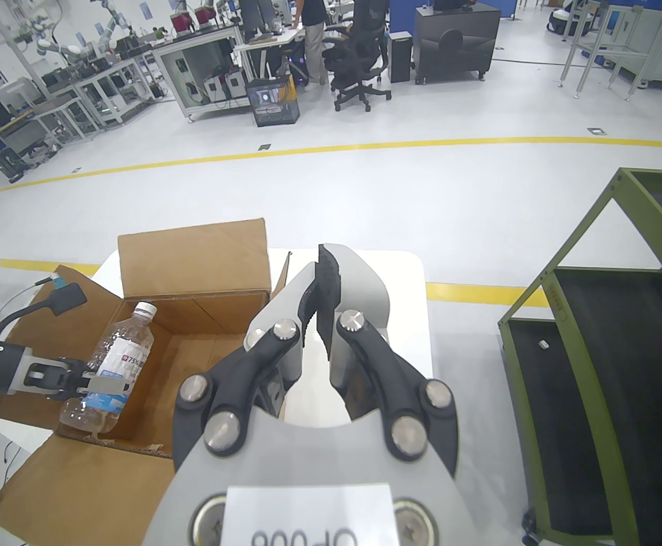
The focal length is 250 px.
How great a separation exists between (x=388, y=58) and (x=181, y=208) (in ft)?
8.863

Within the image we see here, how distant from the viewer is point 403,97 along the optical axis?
277.6 centimetres

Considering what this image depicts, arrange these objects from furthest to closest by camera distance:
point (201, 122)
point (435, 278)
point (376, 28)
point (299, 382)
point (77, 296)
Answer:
point (201, 122)
point (376, 28)
point (435, 278)
point (299, 382)
point (77, 296)

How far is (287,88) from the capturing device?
8.361 ft

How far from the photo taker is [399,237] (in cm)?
147.6

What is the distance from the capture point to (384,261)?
606mm

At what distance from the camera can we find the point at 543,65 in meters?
3.015

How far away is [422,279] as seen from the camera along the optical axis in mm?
555

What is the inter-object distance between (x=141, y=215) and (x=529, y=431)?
9.026 ft

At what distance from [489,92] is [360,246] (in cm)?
268.7

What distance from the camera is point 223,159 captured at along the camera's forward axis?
246.6 cm

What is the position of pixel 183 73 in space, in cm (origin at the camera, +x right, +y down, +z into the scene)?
(-174.1, -239.7, 296.6)

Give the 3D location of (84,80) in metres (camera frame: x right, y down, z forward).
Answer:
(-3.745, -2.885, 3.511)

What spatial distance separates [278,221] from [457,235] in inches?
45.39

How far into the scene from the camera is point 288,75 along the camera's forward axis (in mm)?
2522

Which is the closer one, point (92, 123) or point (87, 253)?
point (87, 253)

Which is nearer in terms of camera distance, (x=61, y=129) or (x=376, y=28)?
(x=376, y=28)

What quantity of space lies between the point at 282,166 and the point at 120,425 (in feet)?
6.961

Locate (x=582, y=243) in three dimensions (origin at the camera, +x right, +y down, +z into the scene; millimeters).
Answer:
(1428, -107, 1242)

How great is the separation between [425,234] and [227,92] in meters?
3.067

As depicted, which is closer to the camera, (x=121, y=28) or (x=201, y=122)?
(x=201, y=122)

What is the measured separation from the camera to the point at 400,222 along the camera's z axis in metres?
1.549

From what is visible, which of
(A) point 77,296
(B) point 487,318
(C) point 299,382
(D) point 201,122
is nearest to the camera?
(A) point 77,296
